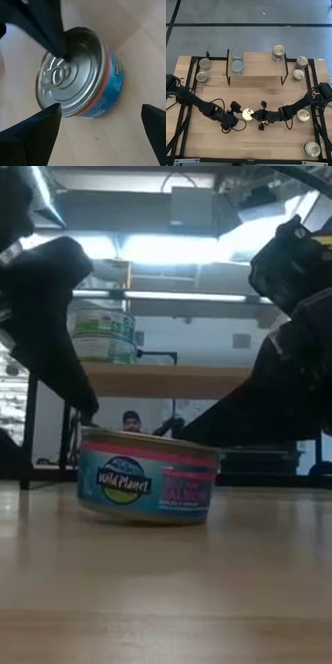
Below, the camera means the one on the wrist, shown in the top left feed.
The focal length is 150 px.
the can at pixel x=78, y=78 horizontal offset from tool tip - Left: 0.019 m
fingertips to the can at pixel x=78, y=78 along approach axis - 0.025 m
